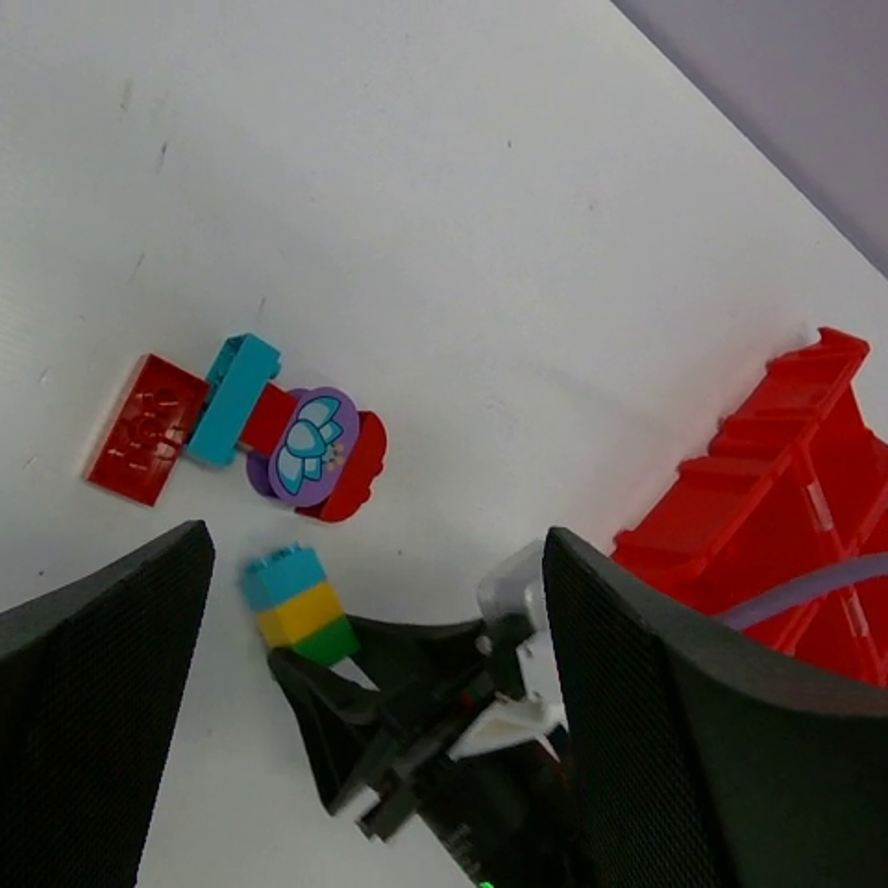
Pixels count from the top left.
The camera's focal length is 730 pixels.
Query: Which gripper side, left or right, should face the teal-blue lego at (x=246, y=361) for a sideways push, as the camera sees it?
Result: left
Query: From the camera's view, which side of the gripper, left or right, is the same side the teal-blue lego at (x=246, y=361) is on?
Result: left
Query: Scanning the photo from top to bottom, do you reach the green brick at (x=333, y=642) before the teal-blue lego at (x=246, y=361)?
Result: no
